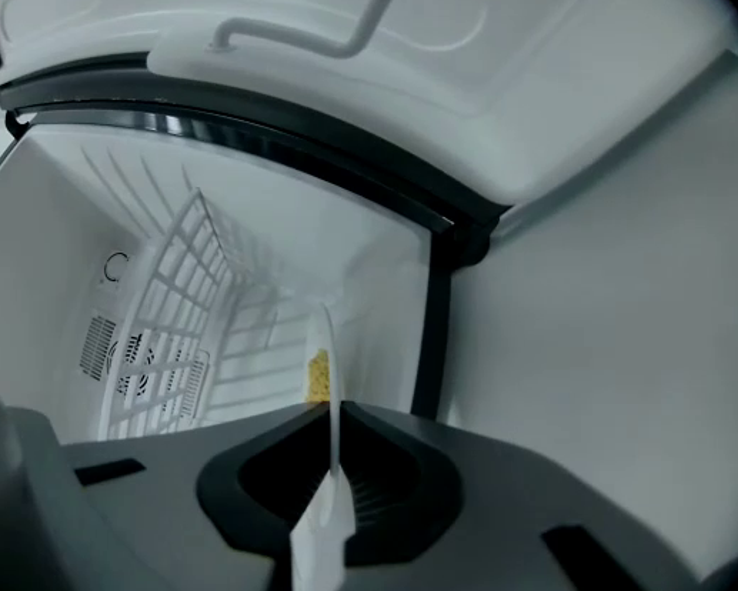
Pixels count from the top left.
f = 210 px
What's the depth to point column 370, row 257 (inches)? Use a full sentence.
Answer: From the viewpoint of this photo, point column 370, row 257 is 7.3 inches away.
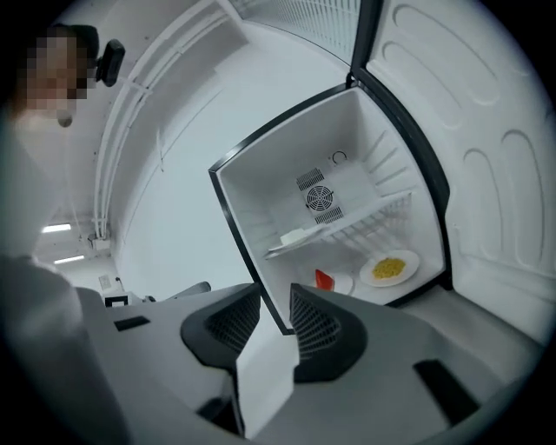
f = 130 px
What's the depth to point column 289, row 138 (inches)? Use a full sentence.
Answer: From the viewpoint of this photo, point column 289, row 138 is 10.8 inches away.
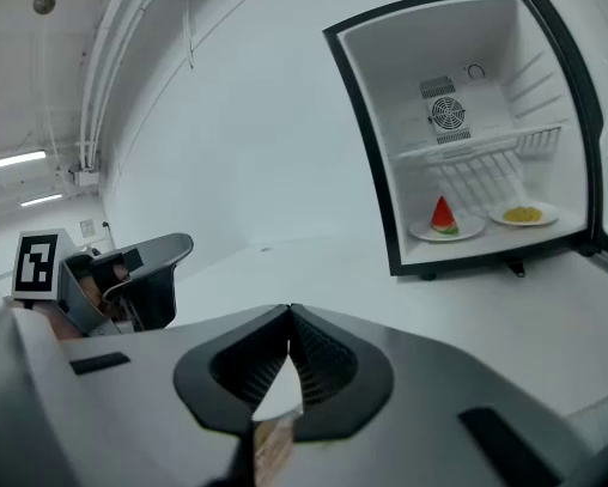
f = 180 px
What's the depth to point column 144, row 128 (inches)? Use a full sentence.
Answer: From the viewpoint of this photo, point column 144, row 128 is 47.1 inches away.
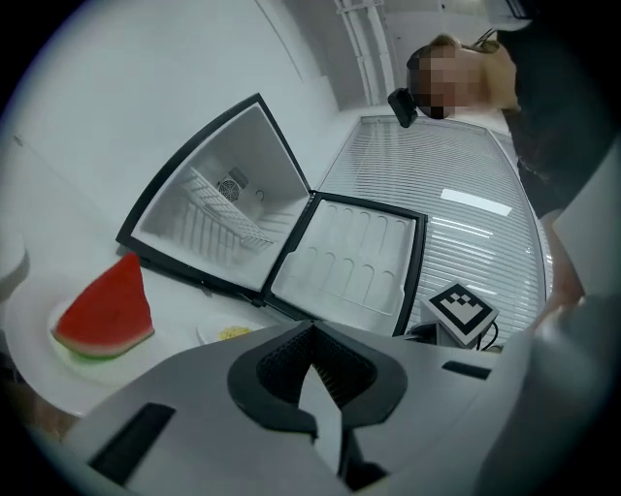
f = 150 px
What's the depth to point column 384, row 270 (inches)? Use a full sentence.
Answer: From the viewpoint of this photo, point column 384, row 270 is 15.2 inches away.
